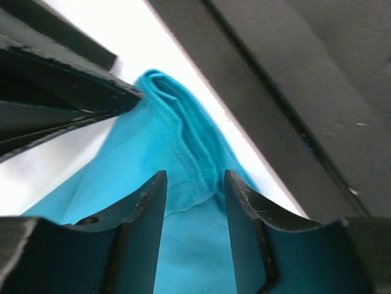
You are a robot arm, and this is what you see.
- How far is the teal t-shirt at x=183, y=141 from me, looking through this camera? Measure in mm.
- 165 mm.
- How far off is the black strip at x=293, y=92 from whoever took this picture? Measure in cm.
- 14.0 cm.
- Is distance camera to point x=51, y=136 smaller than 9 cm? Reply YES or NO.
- NO.
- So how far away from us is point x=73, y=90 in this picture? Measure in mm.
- 123 mm.
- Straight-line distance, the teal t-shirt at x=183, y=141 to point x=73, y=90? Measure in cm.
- 7.4 cm.
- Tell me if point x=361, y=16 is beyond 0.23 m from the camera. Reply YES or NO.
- NO.
